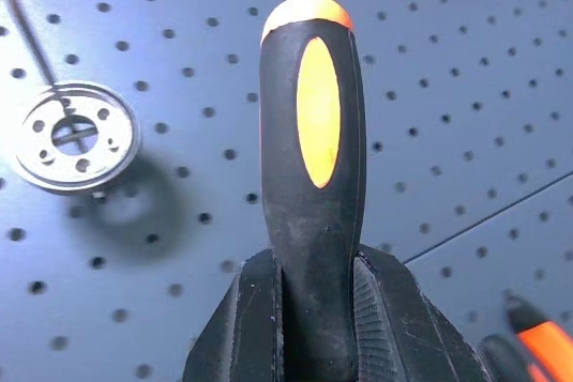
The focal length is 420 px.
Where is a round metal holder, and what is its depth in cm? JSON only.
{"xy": [75, 137], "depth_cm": 18.0}
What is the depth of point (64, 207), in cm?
18.7
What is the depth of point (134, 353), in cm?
17.4
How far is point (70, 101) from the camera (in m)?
0.179
